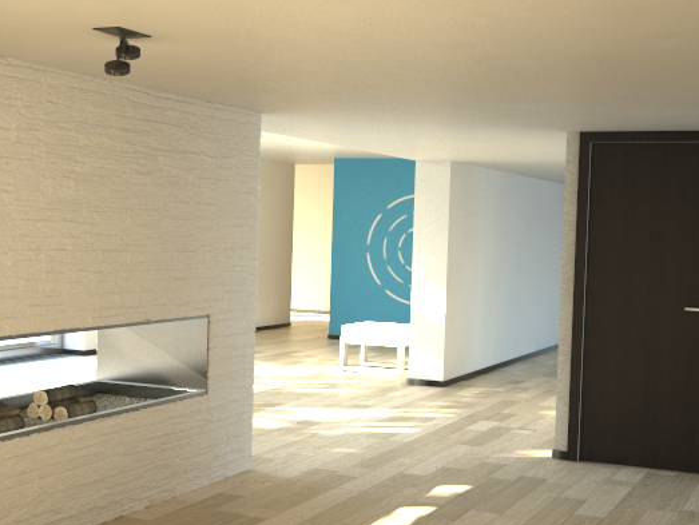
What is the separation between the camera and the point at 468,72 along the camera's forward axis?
460 centimetres

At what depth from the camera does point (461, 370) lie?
10.7 m

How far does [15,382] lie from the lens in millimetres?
9606

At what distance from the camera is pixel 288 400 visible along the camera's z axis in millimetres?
9183

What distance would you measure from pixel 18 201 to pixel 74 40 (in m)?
0.84

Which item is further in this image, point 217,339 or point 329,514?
point 217,339

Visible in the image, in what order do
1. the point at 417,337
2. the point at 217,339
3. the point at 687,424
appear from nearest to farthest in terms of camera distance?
the point at 217,339 → the point at 687,424 → the point at 417,337

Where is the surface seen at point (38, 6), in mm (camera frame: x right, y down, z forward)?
(-898, -740, 3392)

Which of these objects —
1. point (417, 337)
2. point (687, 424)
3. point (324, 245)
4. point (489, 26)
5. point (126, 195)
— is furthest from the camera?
point (324, 245)

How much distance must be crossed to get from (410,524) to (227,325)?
1482mm

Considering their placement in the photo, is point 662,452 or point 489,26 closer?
point 489,26

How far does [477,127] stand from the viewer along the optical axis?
6955 millimetres

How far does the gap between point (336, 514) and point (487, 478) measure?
1255 mm

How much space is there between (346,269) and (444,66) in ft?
32.6

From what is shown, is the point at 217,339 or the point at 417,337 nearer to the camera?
the point at 217,339

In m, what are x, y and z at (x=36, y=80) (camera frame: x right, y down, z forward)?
(-1.24, -0.72, 4.67)

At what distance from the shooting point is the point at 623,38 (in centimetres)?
372

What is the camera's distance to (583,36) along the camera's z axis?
3711 millimetres

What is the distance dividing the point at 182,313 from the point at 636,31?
2887 millimetres

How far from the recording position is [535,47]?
155 inches

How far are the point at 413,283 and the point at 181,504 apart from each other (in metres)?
5.02

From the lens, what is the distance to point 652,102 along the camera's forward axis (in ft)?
17.8

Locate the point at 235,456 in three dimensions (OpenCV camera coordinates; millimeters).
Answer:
(-610, 1041, 6327)
